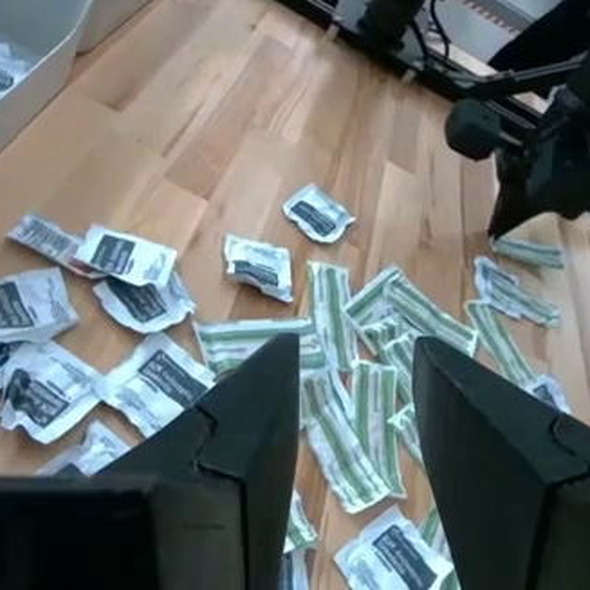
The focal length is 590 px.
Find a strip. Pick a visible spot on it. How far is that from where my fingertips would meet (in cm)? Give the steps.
Where the fingertips would meet: pixel (364, 372), depth ≈ 11.0 cm
Strip: pixel (372, 379), depth ≈ 38.9 cm
Ahead = object depth - fingertip depth = 38.9 - 11.0 = 27.9 cm
Right of the fingertips ≈ 3.1 cm
Down from the fingertips ≈ 5.4 cm
Distance = √(ahead² + right² + down²) = √(27.9² + 3.1² + 5.4²) = 28.6 cm
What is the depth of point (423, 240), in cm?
52.1
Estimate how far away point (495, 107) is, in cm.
73.8
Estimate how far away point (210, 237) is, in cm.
41.0
